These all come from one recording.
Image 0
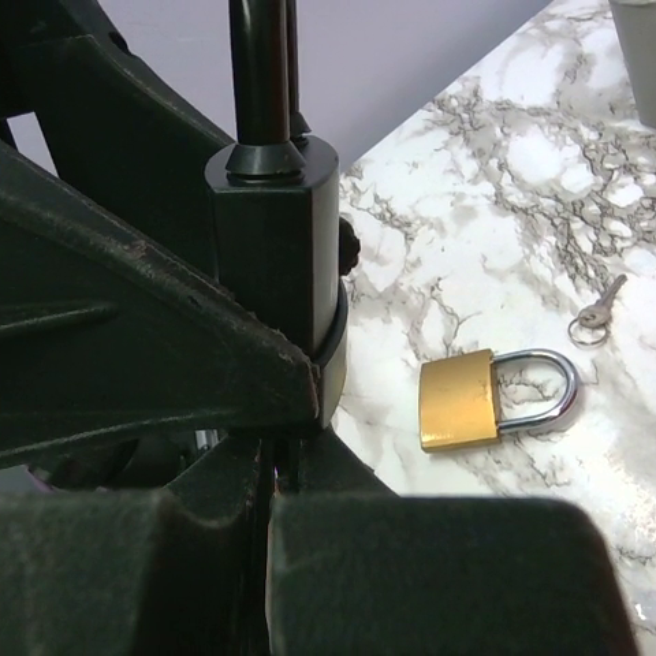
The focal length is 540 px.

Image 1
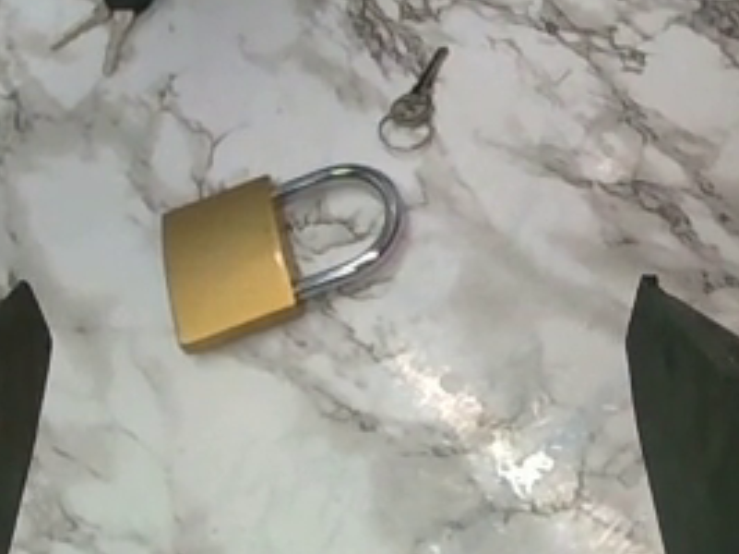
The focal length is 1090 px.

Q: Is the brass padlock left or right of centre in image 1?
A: left
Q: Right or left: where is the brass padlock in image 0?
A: right
